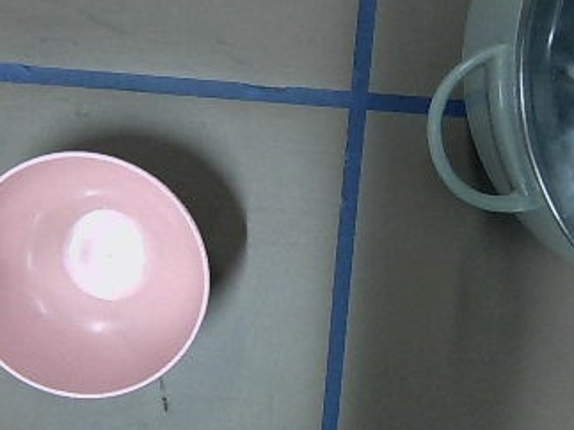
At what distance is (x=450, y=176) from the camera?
371 millimetres

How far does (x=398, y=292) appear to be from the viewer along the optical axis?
0.486m

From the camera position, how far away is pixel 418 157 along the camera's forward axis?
0.472 m

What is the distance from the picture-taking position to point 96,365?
1.522 feet

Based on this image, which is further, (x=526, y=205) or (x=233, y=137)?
(x=233, y=137)

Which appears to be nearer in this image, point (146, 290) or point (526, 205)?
point (526, 205)

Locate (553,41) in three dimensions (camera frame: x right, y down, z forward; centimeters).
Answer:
(11.3, -7.4, 34.6)

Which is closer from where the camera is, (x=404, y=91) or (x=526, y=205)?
(x=526, y=205)

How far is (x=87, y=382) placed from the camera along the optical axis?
17.88 inches

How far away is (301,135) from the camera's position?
473 millimetres

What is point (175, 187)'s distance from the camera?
482 mm

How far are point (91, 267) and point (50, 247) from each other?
26 mm

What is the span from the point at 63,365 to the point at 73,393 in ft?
0.070

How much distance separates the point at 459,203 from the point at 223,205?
13.8 centimetres

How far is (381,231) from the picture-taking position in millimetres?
480

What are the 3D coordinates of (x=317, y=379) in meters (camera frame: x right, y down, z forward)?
(0.018, 0.100, 0.499)

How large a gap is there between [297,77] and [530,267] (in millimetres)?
176

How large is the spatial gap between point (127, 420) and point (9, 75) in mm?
217

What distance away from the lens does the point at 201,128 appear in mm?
475

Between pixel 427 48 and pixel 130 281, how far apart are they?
8.57 inches

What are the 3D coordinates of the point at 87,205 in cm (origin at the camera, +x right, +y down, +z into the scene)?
(-11.4, -0.6, 47.7)
